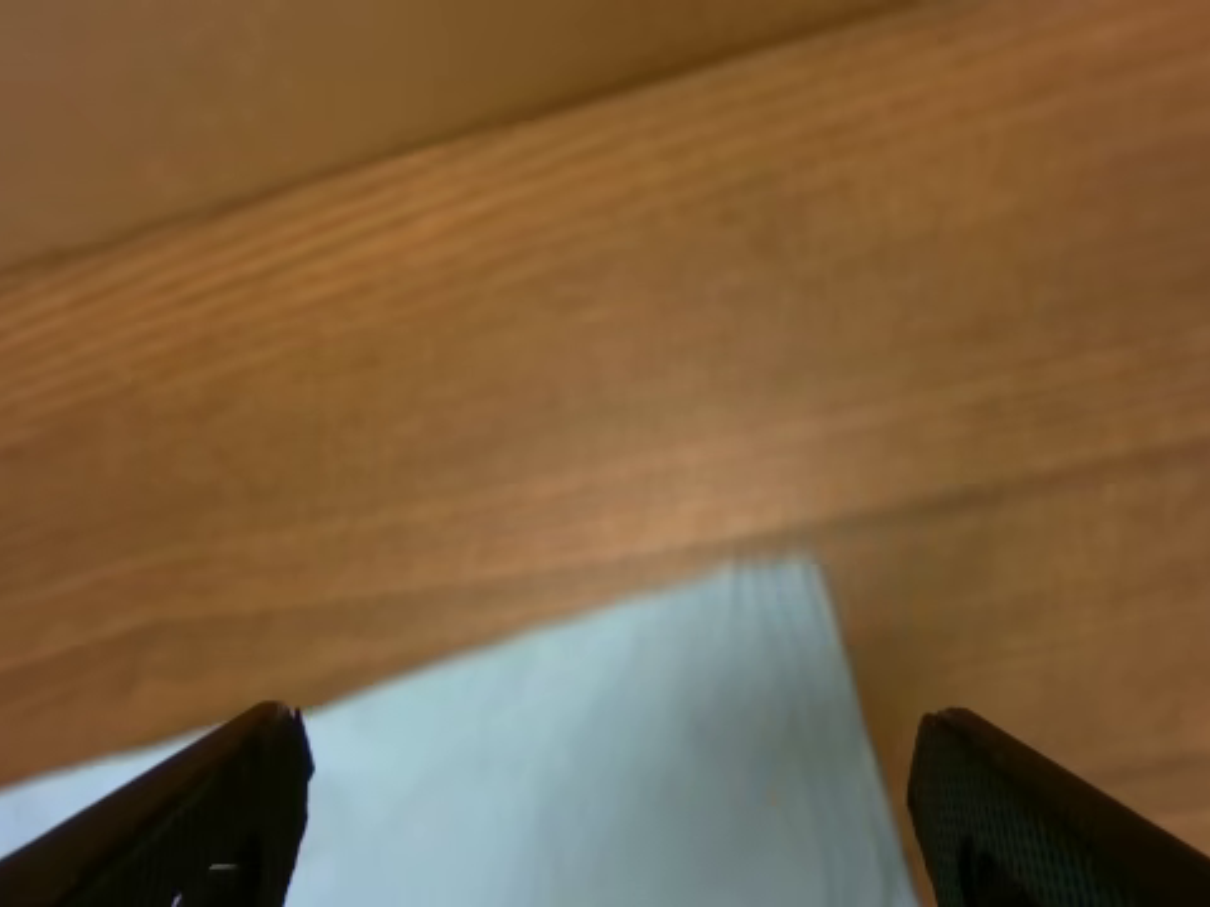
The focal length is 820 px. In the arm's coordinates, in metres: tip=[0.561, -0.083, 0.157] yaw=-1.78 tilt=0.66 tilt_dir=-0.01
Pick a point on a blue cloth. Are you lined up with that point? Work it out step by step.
Blue cloth: pixel (611, 764)
Where the gripper would land if lowered straight down: (688, 674)
Error right in the image: about -0.024 m
Error up in the image: about -0.027 m
Image right, in the arm's axes = (cos(yaw), sin(yaw)) = (cos(-1.78), sin(-1.78)) = (-0.208, -0.978)
Image up, in the arm's axes = (-sin(yaw), cos(yaw)) = (0.978, -0.208)
Move = error right * image right + error up * image up = -0.024 * (-0.208, -0.978) + (-0.027) * (0.978, -0.208) = (-0.021, 0.029) m
Goal = tip + move = (0.561, -0.083) + (-0.021, 0.029) = (0.540, -0.054) m
Distance to move = sqrt((-0.021)^2 + 0.029^2) = 0.036 m
Lined up (within 0.02 m)? 0.036 >= 0.02, so no
